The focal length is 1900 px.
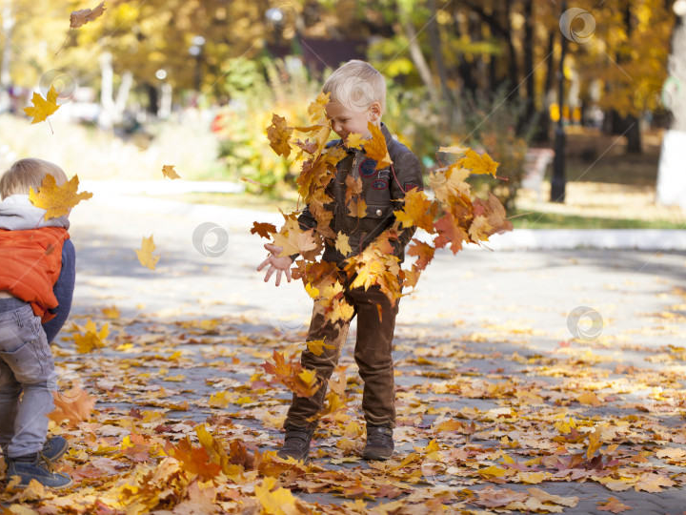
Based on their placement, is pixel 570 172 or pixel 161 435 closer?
pixel 161 435

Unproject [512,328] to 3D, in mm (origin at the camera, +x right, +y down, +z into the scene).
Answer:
(1493, 627, 16814)

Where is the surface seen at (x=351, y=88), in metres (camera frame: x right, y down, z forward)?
(0.03, -0.73, 8.21)

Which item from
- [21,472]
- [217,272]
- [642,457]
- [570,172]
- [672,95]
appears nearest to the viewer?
[21,472]

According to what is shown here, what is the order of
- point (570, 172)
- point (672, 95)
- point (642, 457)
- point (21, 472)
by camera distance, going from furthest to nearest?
point (570, 172) > point (672, 95) > point (642, 457) > point (21, 472)

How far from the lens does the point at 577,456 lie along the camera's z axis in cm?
873

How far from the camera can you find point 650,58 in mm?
55947

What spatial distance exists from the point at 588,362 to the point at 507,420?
3546 millimetres

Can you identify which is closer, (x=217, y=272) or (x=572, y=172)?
(x=217, y=272)

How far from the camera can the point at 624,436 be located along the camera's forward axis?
9830 mm

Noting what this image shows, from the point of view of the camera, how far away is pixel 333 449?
9.27 meters

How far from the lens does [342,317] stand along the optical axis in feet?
27.2

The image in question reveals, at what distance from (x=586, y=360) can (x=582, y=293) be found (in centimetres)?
670

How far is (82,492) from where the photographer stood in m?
7.41

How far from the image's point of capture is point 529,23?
77.1 meters

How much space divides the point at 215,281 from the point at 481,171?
14100 millimetres

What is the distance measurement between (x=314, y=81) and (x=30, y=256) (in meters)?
34.5

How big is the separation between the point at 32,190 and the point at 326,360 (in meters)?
1.73

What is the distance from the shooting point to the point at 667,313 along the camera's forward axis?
1861cm

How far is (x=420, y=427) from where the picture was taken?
1020 cm

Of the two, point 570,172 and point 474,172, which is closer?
point 474,172

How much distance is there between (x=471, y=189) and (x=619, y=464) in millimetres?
1503

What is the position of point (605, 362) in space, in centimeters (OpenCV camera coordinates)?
(193, 77, 1398)
